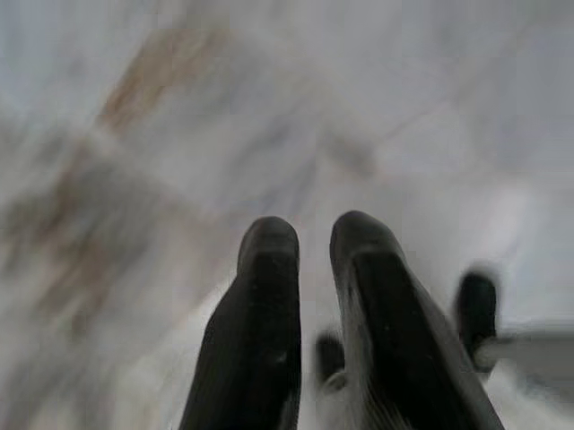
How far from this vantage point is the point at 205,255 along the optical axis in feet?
2.130

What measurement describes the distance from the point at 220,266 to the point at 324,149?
283 millimetres

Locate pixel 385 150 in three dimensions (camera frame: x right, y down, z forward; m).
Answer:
(0.171, -0.118, 0.660)

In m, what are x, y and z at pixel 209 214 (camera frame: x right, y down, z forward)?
(-0.148, 0.000, 0.651)

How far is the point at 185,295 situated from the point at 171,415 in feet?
0.708

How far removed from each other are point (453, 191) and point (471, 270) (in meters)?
0.146

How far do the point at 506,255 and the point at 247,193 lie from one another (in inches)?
19.01

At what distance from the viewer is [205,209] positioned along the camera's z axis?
65.1 centimetres

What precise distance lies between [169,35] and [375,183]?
473mm

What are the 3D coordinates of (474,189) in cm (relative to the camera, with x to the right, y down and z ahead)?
(33.6, -4.7, 66.2)

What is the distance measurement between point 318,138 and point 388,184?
152 mm

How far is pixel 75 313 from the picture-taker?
65.2cm

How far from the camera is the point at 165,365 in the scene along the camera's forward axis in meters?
0.645

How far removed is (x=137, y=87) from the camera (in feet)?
2.196

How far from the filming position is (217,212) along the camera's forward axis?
2.135 ft

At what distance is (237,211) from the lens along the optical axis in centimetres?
65.1

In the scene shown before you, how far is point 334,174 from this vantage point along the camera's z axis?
0.655 metres

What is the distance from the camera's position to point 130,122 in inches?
26.10
